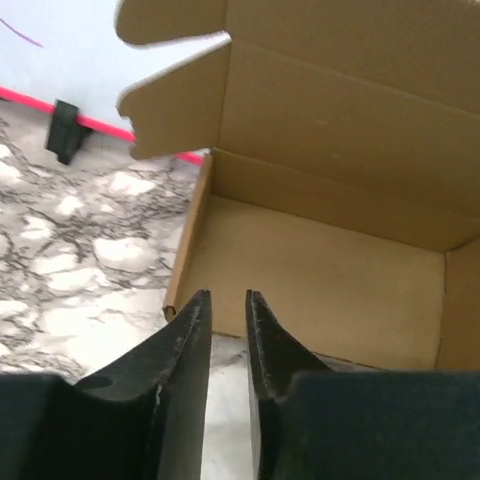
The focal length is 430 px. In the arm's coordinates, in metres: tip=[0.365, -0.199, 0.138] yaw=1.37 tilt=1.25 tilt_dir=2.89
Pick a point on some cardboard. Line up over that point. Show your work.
Cardboard: pixel (426, 130)
Going straight down, the gripper lands at: (203, 349)
Error right in the image ≈ 0.083 m
Error up in the image ≈ 0.076 m
Image right, in the arm's axes = (cos(yaw), sin(yaw)) = (cos(1.37), sin(1.37)) = (0.199, 0.980)
Image up, in the arm's axes = (-sin(yaw), cos(yaw)) = (-0.980, 0.199)
Move = error right · image right + error up · image up = 0.083 · (0.199, 0.980) + 0.076 · (-0.980, 0.199) = (-0.058, 0.096) m
New position = tip + move = (0.365, -0.199) + (-0.058, 0.096) = (0.307, -0.103) m
Length of the move = √((-0.058)² + 0.096²) = 0.112 m
Already lined up (within 0.02 m)? 0.112 ≥ 0.02, so no
